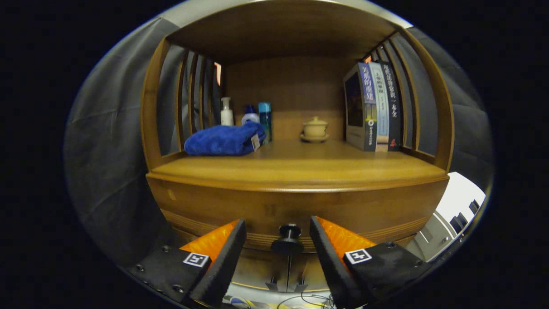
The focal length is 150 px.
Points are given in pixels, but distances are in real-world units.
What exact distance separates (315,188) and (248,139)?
210 mm

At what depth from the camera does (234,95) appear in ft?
1.73

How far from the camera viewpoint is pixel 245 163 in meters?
0.24

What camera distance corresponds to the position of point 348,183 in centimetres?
14.7

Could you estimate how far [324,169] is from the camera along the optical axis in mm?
191

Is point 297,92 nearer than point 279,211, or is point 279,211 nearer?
point 279,211

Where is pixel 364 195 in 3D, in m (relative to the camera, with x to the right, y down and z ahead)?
(0.100, 0.051, 0.138)

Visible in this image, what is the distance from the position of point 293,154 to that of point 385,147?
223mm

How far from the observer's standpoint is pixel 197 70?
0.40 metres

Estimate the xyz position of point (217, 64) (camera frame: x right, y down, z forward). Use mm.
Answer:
(-233, -423, 462)

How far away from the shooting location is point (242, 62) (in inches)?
19.29

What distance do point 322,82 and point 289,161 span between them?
0.41m

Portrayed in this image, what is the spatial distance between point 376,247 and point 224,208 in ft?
0.57

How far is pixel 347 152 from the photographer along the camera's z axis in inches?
11.14

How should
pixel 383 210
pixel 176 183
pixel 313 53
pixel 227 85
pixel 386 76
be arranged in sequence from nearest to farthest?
pixel 383 210, pixel 176 183, pixel 386 76, pixel 313 53, pixel 227 85

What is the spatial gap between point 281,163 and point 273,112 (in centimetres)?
33.8

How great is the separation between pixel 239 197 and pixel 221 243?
0.07 metres

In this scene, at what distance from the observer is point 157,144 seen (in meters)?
0.24

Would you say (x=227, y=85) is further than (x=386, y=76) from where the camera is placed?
Yes

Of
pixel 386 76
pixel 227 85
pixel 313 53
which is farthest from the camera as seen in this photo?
pixel 227 85

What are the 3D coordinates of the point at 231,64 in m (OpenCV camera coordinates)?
(-0.181, -0.439, 0.497)

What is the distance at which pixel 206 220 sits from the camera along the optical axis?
191mm

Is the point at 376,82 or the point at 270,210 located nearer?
the point at 270,210
